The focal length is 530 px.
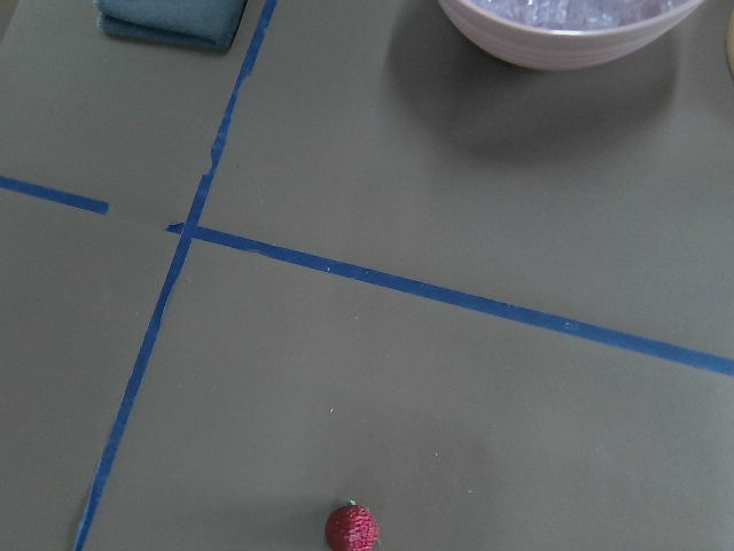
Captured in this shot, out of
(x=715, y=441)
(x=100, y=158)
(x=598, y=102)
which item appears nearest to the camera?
(x=715, y=441)

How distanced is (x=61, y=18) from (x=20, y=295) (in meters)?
0.24

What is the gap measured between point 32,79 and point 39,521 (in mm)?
351

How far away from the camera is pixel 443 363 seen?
353 millimetres

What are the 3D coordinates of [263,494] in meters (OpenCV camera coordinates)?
(-0.070, 0.146, 0.351)

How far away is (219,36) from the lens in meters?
0.42

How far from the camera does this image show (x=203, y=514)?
1.160 ft

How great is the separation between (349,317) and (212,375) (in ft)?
0.34

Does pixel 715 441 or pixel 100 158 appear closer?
pixel 715 441

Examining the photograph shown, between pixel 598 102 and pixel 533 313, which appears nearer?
pixel 533 313

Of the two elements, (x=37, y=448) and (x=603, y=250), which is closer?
(x=603, y=250)

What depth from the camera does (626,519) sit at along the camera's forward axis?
319 mm

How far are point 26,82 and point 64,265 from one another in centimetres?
17.1

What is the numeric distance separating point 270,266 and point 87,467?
0.620ft

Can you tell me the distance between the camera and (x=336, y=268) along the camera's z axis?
1.235ft

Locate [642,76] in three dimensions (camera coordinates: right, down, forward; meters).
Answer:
(0.194, -0.140, 0.374)

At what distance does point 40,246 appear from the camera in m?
0.41

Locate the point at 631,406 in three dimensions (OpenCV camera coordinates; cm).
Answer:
(16.4, 8.3, 33.2)

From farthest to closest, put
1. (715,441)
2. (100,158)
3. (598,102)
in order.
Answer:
(100,158), (598,102), (715,441)

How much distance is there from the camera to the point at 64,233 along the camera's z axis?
16.23 inches

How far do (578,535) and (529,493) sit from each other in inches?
1.44

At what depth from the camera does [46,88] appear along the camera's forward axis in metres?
0.44

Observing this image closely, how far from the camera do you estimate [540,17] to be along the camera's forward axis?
335 millimetres
